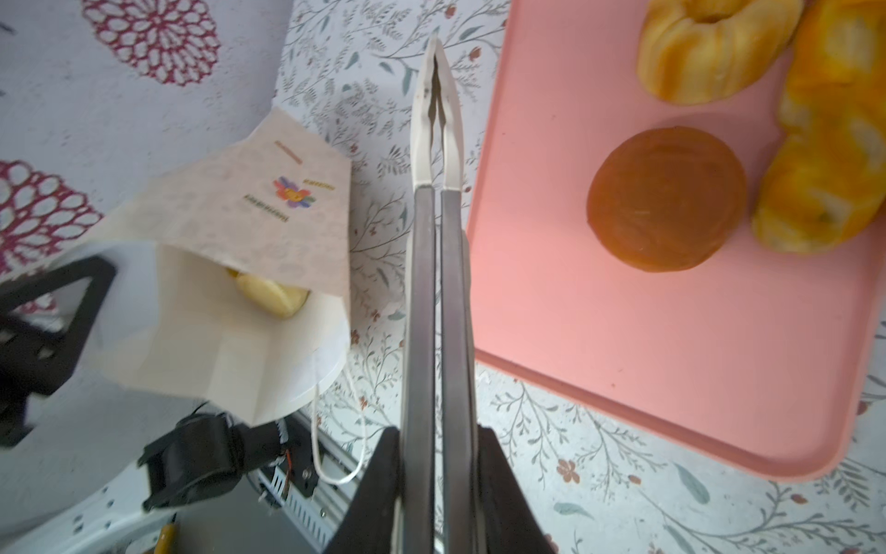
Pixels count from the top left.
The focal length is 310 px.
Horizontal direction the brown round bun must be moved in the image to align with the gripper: left.
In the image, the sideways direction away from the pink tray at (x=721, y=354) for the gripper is left.
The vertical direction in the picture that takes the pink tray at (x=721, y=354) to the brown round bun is up.
